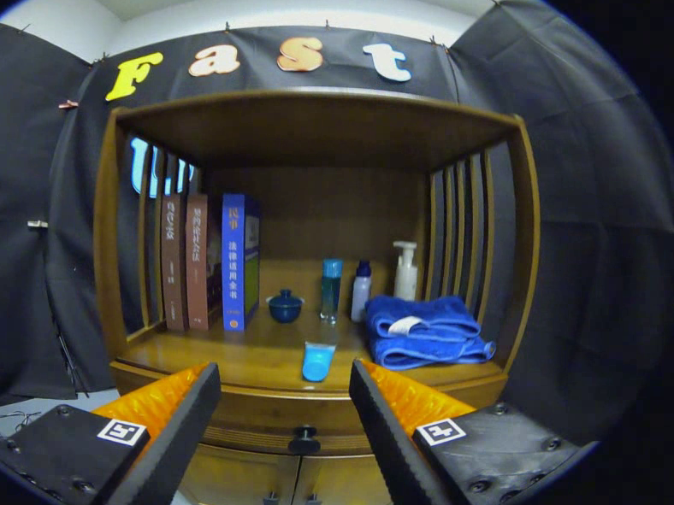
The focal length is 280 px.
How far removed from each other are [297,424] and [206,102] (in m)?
0.432

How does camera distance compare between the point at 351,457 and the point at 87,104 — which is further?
the point at 87,104

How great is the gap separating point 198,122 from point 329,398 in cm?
42.0

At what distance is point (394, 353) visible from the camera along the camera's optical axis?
33.6 cm

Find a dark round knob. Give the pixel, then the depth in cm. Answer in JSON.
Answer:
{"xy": [304, 439], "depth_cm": 23.8}

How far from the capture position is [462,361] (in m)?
0.336

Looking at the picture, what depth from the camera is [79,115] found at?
73.9 cm

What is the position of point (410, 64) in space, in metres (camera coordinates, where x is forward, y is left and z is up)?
(0.951, -0.385, 0.953)

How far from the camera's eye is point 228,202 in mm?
428

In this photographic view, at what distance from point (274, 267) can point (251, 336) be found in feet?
0.721

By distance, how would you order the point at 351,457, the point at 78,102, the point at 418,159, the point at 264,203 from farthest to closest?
1. the point at 78,102
2. the point at 264,203
3. the point at 418,159
4. the point at 351,457

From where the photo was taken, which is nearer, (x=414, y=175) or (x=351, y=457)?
(x=351, y=457)

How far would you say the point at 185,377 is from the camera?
0.108 meters

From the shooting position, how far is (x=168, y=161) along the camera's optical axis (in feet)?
1.384

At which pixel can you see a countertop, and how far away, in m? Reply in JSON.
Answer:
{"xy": [246, 358], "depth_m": 0.344}

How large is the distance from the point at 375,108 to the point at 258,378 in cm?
39.4

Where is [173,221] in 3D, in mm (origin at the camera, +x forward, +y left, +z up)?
(396, 262, 59)

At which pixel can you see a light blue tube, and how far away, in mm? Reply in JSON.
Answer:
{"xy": [318, 359], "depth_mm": 330}

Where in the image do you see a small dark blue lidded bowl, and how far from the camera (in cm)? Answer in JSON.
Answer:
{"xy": [286, 305], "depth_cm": 49.5}

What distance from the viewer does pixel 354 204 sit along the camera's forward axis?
0.615 metres

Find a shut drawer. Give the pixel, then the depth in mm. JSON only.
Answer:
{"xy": [268, 432], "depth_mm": 256}

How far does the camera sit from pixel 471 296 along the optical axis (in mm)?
431

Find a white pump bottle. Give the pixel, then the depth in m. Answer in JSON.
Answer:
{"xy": [406, 271], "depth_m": 0.533}
